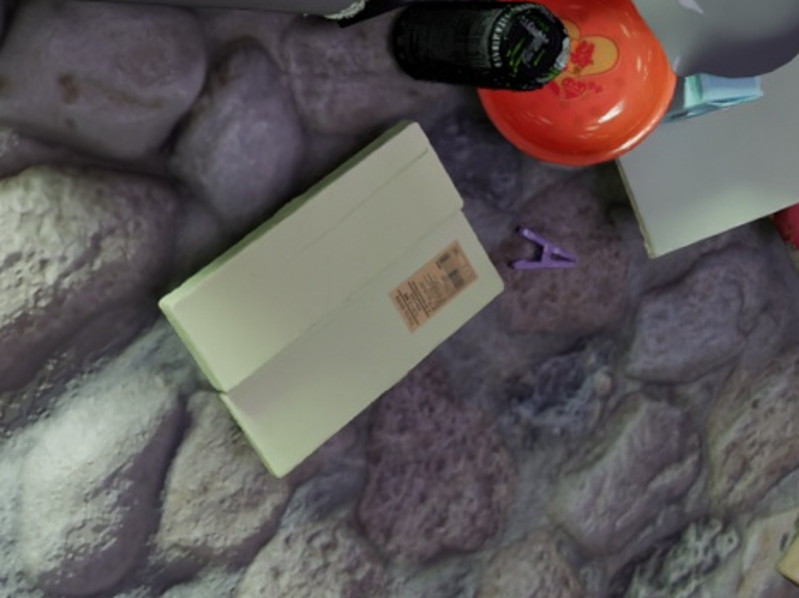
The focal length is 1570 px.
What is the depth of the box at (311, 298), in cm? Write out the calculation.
Edges: (211, 387), (463, 201)
Real size ≈ 18.6 cm
Size in pixels = sqrt((463 - 211)^2 + (387 - 201)^2) = 313 px
Depth = focal length * real size / size in pixels = 1570 * 18.6 / 313 = 93.3 cm
